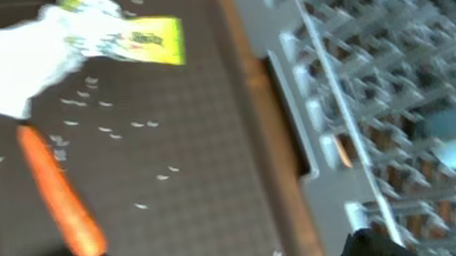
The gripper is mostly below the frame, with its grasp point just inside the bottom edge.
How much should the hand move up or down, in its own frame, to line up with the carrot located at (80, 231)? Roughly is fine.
Go 20 cm down.
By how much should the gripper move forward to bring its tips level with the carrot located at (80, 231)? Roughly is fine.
Looks like 22 cm.
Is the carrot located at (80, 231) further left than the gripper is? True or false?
true
